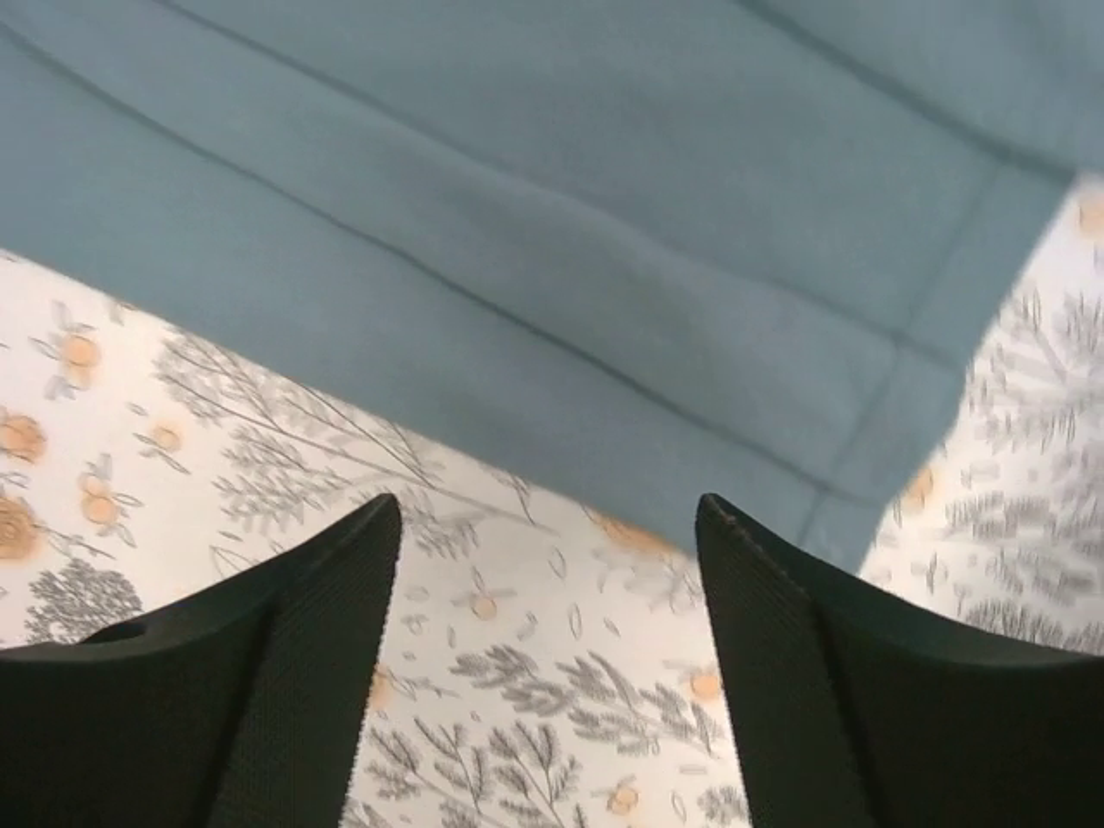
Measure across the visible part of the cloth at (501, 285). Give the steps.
Physical size ~ 30.7 cm
Opposite edges: (94, 285), (1009, 285)
Size in the image = 1009 - 94 = 915 px
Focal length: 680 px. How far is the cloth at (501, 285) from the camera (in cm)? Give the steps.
Depth = focal length * physical size / size in the image = 680 * 30.7 / 915 = 22.8 cm
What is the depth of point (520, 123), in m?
0.212
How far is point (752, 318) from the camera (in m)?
0.222
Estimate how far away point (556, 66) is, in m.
0.207
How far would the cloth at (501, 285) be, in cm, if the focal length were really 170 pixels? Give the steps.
Depth = focal length * physical size / size in the image = 170 * 30.7 / 915 = 5.7 cm
